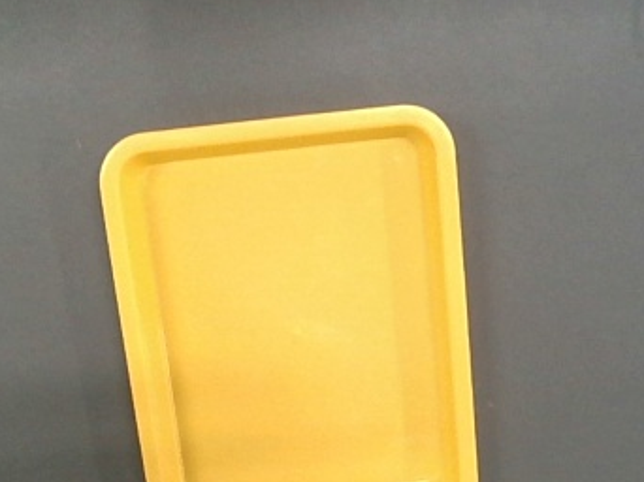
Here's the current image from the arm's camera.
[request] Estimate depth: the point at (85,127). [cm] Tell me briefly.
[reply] Estimated at 57.0 cm.
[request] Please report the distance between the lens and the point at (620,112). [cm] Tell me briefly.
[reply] Somewhere near 57.0 cm.
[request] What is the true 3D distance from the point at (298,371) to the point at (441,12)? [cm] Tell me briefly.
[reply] Straight line: 30.2 cm.
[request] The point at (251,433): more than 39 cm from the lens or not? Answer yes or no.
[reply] yes
